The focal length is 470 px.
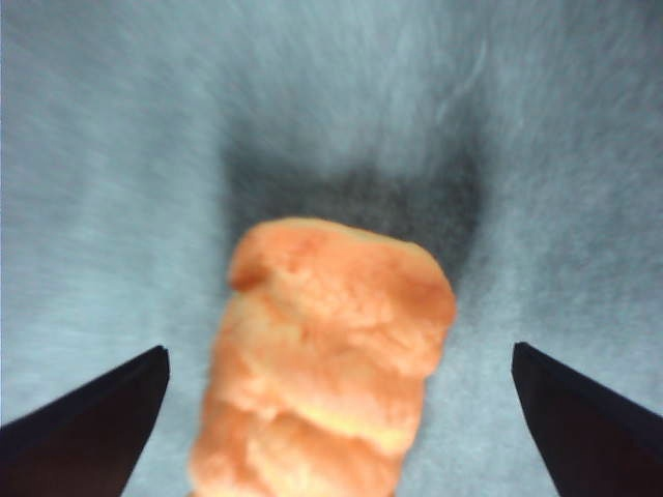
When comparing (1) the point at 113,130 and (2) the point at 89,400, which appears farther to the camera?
(1) the point at 113,130

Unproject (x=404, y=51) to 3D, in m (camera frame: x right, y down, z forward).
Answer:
(0.018, -0.054, 0.128)

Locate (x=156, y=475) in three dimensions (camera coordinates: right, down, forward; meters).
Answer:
(-0.063, 0.079, 0.163)

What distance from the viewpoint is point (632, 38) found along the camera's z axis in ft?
0.397

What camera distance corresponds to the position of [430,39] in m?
0.127

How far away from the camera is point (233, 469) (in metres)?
0.112

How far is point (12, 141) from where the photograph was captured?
0.485ft

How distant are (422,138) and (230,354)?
7.8 cm

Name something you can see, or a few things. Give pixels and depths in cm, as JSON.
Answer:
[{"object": "bread", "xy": [326, 352], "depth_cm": 10.7}]

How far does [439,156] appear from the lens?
13.2cm

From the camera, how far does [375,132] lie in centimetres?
13.3

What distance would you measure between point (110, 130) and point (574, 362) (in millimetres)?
155

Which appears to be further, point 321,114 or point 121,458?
point 321,114

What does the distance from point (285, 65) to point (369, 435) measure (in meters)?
0.101

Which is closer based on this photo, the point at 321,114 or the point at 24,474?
the point at 24,474

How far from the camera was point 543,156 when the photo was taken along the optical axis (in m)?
0.129

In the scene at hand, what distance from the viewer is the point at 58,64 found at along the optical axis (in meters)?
0.142

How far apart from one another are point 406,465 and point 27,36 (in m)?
0.178
